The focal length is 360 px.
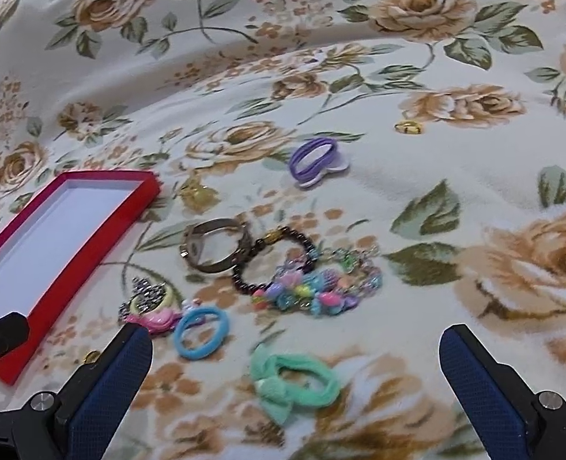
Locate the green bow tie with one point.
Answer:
[293,379]

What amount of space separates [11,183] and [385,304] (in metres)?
0.769

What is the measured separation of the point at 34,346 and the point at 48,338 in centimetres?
1.6

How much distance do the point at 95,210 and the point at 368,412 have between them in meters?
0.397

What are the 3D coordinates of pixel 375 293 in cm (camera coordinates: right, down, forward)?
(5.7, 3.9, 21.3)

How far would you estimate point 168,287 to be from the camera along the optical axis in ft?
0.883

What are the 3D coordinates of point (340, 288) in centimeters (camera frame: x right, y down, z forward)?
(3.6, 3.6, 21.7)

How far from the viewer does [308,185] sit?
31.5 cm

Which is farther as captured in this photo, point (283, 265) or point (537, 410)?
point (283, 265)

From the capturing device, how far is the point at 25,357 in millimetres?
241

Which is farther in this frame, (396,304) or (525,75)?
(525,75)

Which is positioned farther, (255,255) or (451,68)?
(451,68)

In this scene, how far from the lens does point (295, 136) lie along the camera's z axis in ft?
1.266

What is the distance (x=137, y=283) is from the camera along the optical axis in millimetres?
286

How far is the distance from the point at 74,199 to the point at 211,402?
40.1 centimetres

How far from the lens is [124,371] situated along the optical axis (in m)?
0.092

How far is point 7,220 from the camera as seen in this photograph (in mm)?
505

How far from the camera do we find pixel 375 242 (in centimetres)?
24.7
